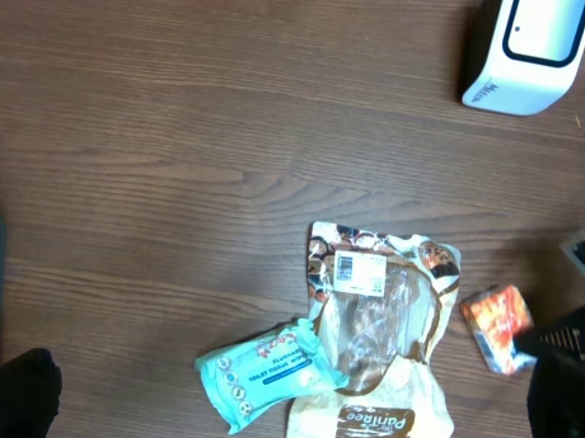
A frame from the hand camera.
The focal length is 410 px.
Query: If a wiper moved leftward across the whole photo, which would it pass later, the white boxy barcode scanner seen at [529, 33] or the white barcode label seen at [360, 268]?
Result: the white barcode label
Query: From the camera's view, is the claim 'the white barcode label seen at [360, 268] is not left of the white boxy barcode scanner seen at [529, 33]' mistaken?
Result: yes
